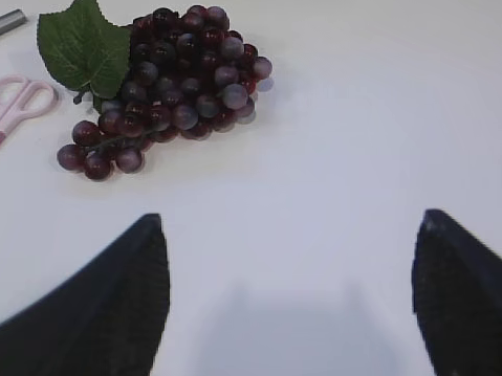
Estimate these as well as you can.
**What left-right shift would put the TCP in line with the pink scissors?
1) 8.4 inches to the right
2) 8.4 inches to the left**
2

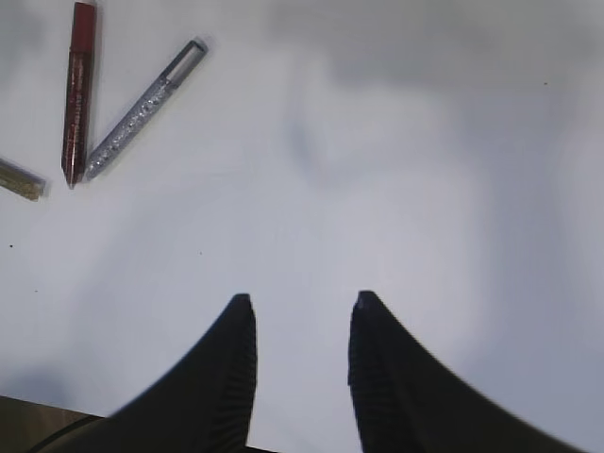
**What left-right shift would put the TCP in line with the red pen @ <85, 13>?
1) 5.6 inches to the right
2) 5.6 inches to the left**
2

